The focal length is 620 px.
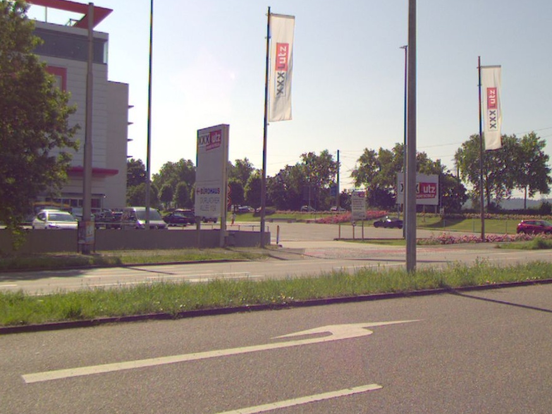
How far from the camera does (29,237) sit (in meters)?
30.8

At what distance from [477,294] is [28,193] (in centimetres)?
1900

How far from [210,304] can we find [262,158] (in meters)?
22.2

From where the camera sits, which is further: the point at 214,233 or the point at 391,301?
the point at 214,233

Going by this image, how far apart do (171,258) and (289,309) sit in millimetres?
14232

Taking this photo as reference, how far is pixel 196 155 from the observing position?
31.4 metres

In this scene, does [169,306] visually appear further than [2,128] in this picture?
No

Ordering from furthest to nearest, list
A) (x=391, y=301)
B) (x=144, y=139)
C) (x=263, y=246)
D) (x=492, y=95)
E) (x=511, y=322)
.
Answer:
(x=492, y=95) > (x=144, y=139) > (x=263, y=246) > (x=391, y=301) > (x=511, y=322)

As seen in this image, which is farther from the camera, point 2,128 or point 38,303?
point 2,128

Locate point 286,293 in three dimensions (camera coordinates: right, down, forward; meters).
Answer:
(0.16, 1.20, 8.99)

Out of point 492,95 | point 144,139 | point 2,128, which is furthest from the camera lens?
point 492,95

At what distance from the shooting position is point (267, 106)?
30215 millimetres

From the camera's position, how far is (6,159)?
75.4 feet

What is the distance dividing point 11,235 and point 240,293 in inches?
979

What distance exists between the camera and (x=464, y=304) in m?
8.94

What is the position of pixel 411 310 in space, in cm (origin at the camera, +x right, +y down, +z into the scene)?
(185, 135, 847)

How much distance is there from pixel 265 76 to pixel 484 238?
16.2m

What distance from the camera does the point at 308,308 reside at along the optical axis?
8.47 metres

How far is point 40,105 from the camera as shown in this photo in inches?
983

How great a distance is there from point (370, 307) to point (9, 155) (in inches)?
698

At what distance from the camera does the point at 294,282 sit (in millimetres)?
9481

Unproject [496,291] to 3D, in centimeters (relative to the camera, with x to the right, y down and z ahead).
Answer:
(364, 135, 1020)

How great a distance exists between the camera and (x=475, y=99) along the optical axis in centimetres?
3890
